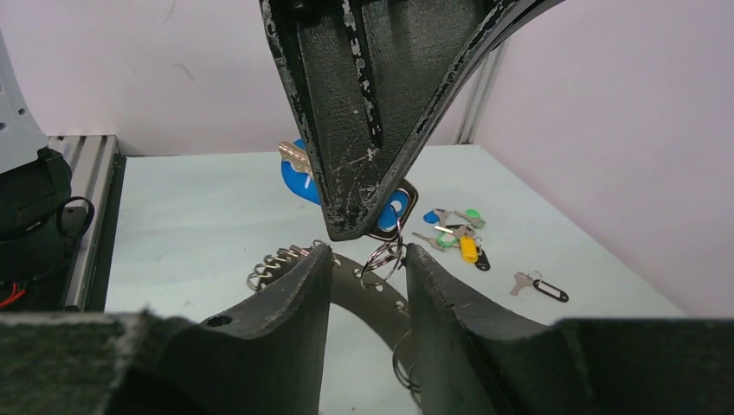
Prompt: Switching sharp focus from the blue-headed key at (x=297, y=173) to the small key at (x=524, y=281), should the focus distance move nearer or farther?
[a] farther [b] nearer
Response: [a] farther

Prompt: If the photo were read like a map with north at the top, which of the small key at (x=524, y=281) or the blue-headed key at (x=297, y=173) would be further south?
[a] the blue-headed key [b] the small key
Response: [b] the small key

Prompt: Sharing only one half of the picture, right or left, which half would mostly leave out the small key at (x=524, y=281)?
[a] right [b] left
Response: [b] left

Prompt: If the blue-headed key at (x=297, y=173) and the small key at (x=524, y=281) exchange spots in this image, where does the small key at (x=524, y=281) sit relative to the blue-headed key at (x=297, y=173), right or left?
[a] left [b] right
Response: [a] left

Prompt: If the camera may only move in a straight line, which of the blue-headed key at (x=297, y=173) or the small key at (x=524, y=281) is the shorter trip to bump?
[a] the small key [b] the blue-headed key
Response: [b] the blue-headed key

